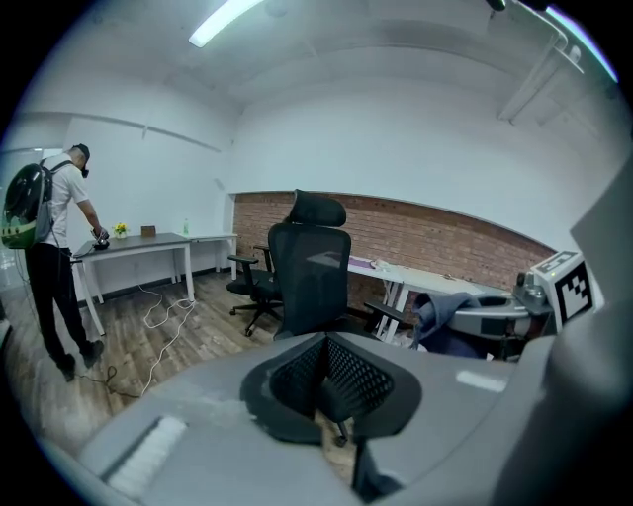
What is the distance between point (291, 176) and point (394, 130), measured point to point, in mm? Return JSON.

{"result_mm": 1279}

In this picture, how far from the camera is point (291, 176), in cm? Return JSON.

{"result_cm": 167.3}

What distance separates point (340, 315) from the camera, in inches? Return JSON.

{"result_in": 36.1}

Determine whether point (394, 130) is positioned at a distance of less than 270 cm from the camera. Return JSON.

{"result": true}

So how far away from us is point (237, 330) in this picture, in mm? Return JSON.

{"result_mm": 1226}

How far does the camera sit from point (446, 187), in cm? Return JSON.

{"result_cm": 111.5}

